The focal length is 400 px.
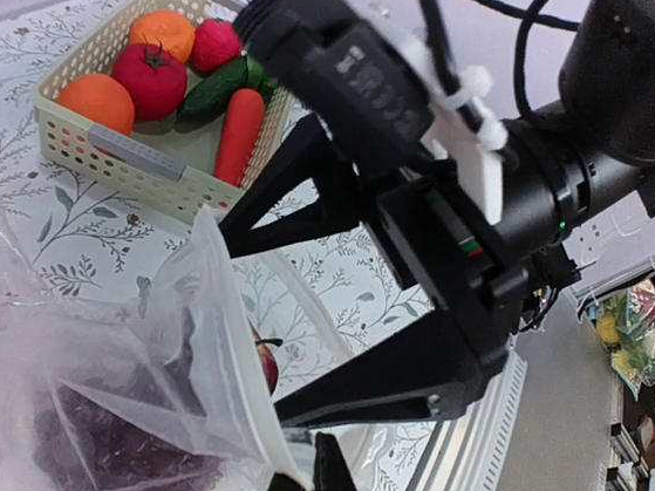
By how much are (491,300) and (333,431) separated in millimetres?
279

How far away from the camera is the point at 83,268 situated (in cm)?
28.1

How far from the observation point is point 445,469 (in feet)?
1.263

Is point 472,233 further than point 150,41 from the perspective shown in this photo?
No

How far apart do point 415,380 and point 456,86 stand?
77mm

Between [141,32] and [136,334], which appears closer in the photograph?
[136,334]

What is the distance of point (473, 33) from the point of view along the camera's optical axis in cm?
60.9

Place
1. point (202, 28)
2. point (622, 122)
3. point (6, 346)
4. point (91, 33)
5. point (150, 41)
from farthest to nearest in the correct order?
point (202, 28), point (150, 41), point (91, 33), point (6, 346), point (622, 122)

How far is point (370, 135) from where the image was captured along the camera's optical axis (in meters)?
0.091

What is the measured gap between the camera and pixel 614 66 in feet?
0.305

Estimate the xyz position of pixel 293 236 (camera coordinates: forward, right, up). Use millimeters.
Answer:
(201, -17, 5)

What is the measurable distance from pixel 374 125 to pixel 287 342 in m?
0.297

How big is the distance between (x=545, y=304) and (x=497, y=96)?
1.281ft

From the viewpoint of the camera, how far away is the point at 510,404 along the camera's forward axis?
49.3cm

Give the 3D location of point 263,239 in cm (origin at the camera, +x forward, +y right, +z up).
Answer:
(19.4, -3.2, 0.3)

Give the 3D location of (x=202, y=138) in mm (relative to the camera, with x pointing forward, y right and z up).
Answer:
(405, -134, 115)

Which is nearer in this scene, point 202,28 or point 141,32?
point 141,32

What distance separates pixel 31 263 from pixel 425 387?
30.3cm

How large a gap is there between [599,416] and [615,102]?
2.696 feet

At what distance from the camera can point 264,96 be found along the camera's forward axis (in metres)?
0.457

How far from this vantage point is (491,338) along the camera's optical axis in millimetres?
99

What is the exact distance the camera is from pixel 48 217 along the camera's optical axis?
0.279m

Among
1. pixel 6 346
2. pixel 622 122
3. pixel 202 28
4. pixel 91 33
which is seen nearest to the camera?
pixel 622 122
